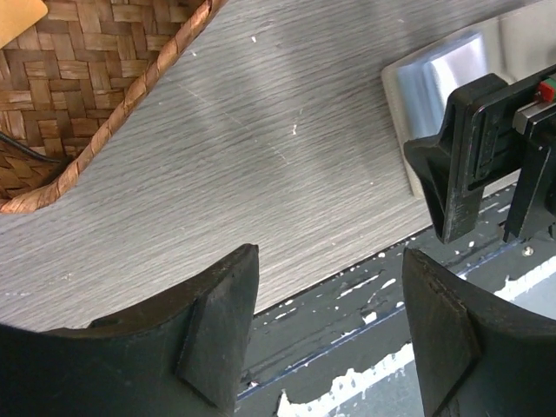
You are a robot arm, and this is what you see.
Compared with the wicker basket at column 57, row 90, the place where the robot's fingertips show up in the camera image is lower.
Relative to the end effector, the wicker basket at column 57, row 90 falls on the left.
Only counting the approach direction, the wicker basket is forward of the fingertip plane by 3.1 inches.
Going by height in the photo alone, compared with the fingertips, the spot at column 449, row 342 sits lower.
